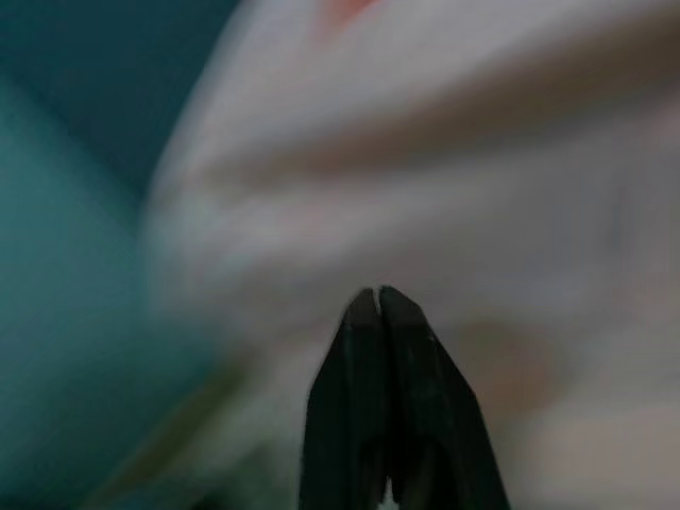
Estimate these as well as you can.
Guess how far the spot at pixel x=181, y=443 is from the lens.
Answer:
830mm
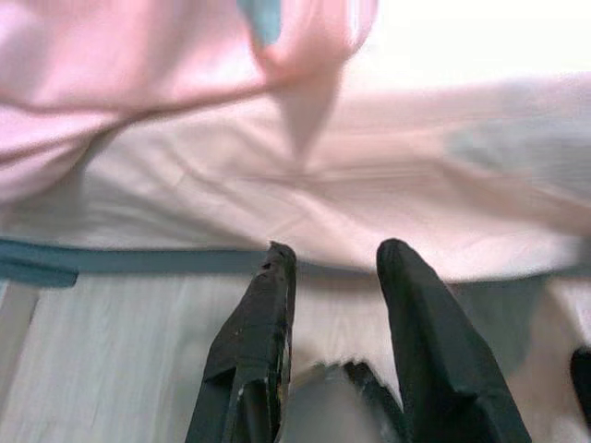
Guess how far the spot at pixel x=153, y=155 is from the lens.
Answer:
228mm
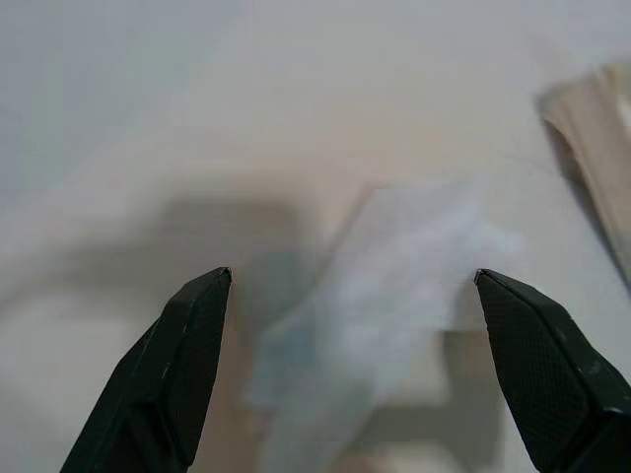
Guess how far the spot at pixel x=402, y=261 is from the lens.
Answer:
111mm
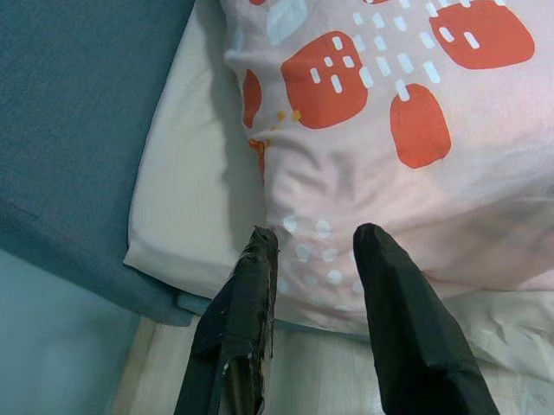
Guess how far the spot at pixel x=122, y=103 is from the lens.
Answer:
398mm
